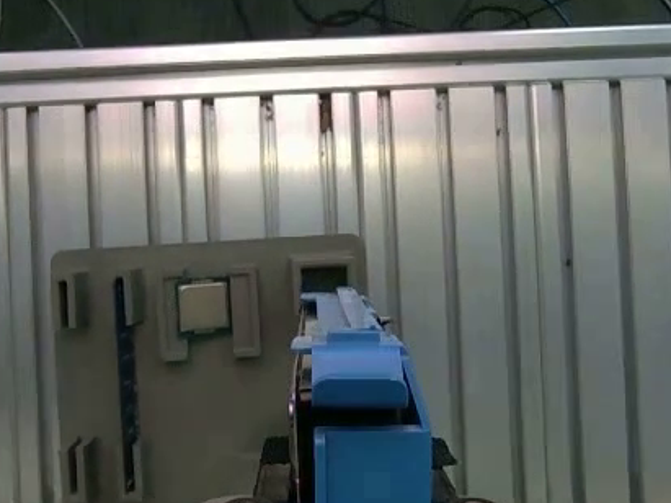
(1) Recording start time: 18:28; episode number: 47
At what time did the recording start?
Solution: The recording started at 18:28.
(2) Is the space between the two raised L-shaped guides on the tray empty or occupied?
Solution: Occupied
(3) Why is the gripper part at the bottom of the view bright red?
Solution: It isn't red; the gripper part at the bottom is blue.
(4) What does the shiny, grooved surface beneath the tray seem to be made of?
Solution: Metal, probably aluminum
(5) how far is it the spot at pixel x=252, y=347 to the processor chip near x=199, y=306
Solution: ~43 millimeters
